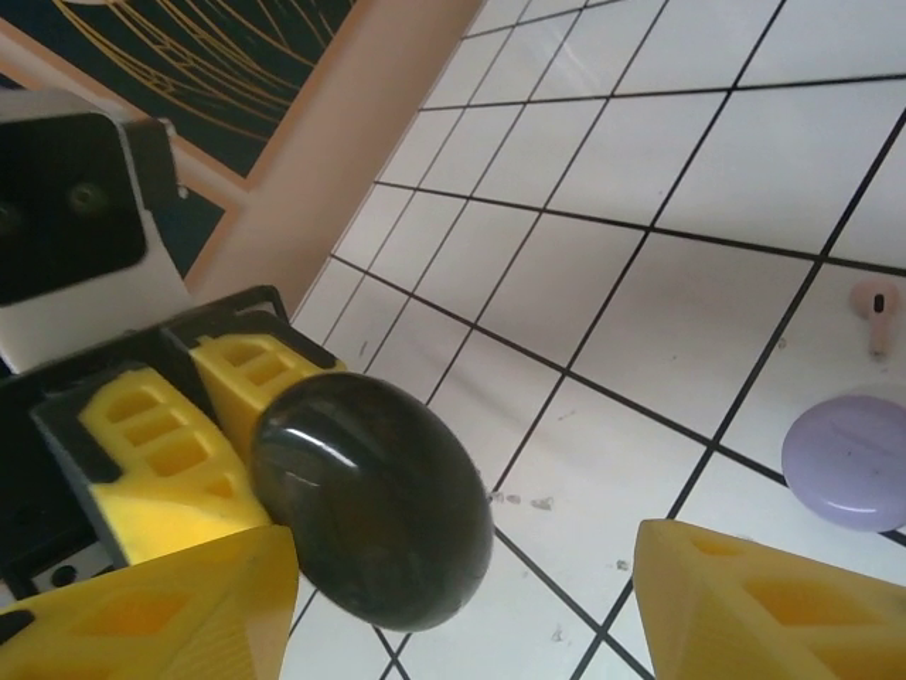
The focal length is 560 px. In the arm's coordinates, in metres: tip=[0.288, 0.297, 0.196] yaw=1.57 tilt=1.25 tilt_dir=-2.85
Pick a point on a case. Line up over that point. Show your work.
Case: at (375, 496)
Where the gripper would land: (465, 552)
Gap right in the picture ≈ 0.000 m
Gap up in the picture ≈ 0.004 m
Picture right, in the arm's axes = (cos(yaw), sin(yaw)) = (cos(1.57), sin(1.57)) = (0.001, 1.000)
Picture up, in the arm's axes = (-sin(yaw), cos(yaw)) = (-1.000, 0.001)
Move = gap right × picture right + gap up × picture up = 0.000 × (0.001, 1.000) + 0.004 × (-1.000, 0.001) = (-0.004, 0.000) m
Target = tip + move = (0.288, 0.297) + (-0.004, 0.000) = (0.284, 0.297) m
Length of the move = √((-0.004)² + 0.000²) = 0.004 m
Lined up already (within 0.02 m)? 0.004 < 0.02, so yes
